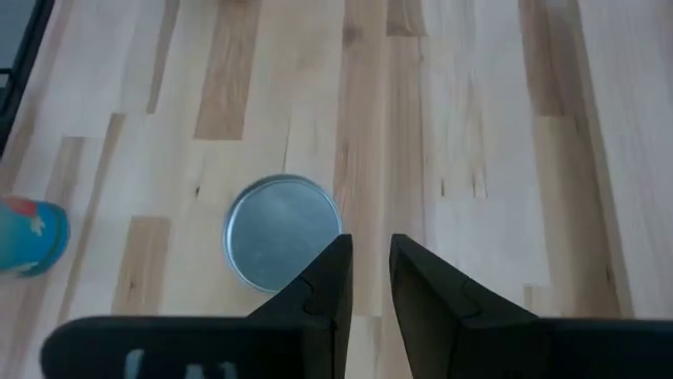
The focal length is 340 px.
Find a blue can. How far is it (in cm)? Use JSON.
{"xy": [34, 220], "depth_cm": 26.7}
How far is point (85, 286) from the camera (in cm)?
28.2
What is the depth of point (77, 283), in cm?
28.3
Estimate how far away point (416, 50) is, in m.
0.331
